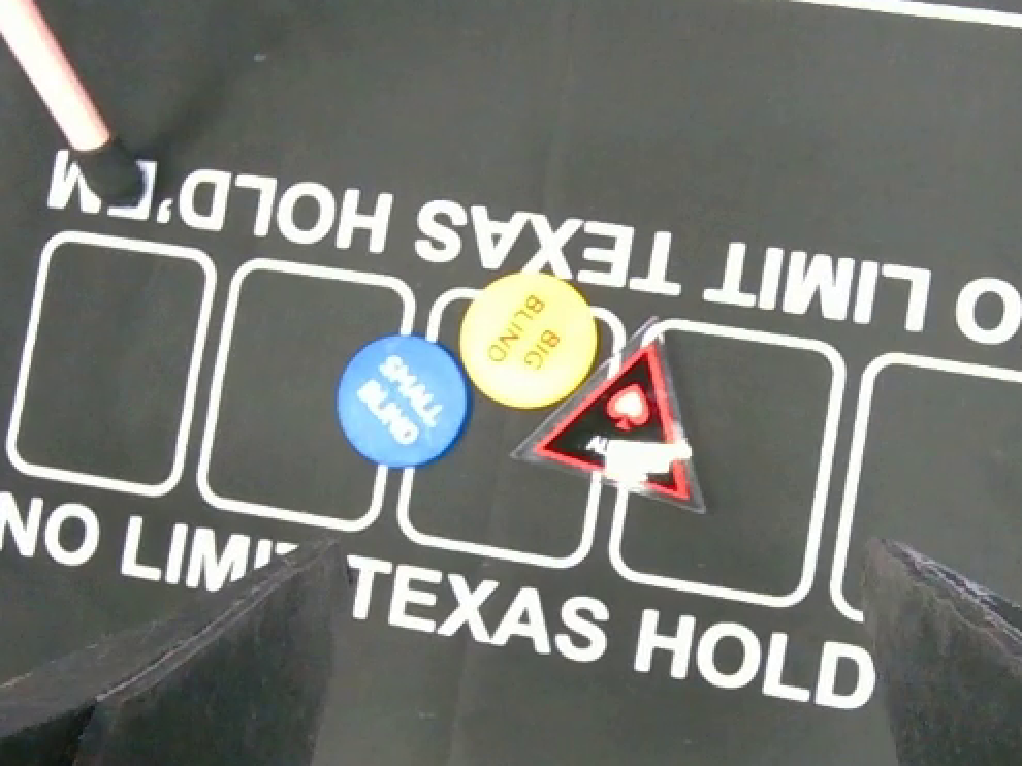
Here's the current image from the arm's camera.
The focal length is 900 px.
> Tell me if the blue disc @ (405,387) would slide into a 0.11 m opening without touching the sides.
yes
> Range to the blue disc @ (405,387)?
around 328 mm
